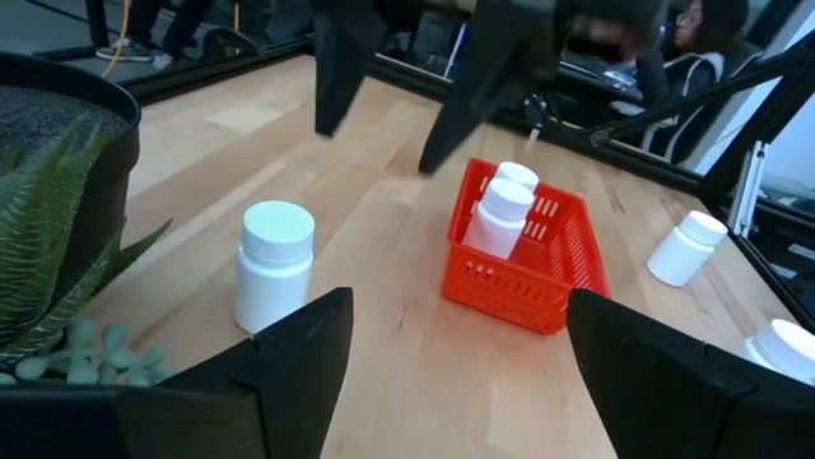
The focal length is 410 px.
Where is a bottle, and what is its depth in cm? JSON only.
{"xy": [275, 249], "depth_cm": 21.2}
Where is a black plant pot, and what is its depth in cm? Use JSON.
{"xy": [35, 74], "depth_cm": 22.0}
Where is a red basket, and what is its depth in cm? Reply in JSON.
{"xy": [516, 288], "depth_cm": 28.6}
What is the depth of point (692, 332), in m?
0.37
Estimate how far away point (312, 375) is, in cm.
7.9
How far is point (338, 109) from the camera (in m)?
0.21
